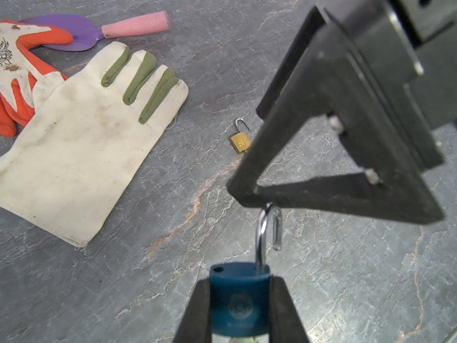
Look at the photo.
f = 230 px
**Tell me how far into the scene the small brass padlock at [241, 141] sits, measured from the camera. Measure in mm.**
328 mm

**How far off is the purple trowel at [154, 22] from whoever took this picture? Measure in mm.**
354 mm

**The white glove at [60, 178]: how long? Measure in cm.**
24.8 cm

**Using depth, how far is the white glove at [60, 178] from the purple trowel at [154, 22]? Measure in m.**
0.247 m

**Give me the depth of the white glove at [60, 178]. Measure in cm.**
26.6 cm

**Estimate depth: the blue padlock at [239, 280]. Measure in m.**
0.090 m

